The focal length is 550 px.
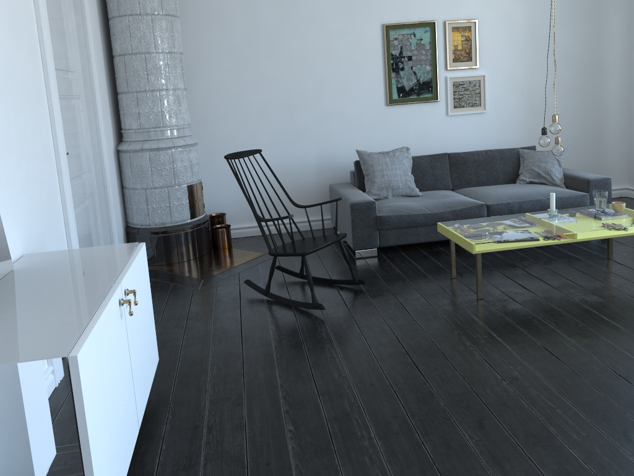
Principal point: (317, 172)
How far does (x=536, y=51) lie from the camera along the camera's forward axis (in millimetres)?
5770

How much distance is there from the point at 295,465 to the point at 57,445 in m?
0.92

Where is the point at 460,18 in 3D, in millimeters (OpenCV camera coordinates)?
(1477, -1585, 5595)

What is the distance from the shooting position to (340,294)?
3812mm

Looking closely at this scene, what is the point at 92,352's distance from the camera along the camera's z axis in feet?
5.36

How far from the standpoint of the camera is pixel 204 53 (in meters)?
5.25

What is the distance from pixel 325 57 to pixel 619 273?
3.19 metres

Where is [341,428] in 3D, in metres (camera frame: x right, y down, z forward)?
(0.10, 1.07, 2.28)

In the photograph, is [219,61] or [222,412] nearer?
[222,412]

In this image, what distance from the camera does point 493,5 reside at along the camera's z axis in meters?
5.63

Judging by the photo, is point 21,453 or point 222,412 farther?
point 222,412

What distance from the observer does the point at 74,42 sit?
3.98 m

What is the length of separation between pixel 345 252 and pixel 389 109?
2197 mm

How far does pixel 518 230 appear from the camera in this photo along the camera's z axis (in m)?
11.2

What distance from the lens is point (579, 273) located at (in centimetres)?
388

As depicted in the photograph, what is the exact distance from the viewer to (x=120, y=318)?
6.63 ft

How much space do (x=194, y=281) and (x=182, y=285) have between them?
107 millimetres

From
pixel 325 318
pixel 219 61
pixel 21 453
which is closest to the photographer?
pixel 21 453

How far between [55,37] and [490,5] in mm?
4154

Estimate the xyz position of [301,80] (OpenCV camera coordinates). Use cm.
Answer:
(-15, -92, 543)

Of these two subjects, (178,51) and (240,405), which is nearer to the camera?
(240,405)

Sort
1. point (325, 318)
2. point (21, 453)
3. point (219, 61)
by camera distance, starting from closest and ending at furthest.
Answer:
point (21, 453) < point (325, 318) < point (219, 61)

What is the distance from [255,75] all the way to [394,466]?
4.01 metres
